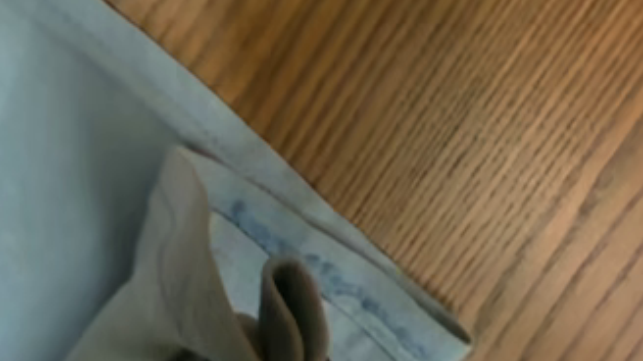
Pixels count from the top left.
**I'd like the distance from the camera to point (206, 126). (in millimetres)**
163 mm.

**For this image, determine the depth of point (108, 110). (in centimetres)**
15.8 cm.

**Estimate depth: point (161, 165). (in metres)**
0.165 m.

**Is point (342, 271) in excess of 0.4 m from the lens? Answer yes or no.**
No.

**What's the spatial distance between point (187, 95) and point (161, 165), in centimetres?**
2.0 cm.

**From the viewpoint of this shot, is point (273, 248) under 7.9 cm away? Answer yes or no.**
No.

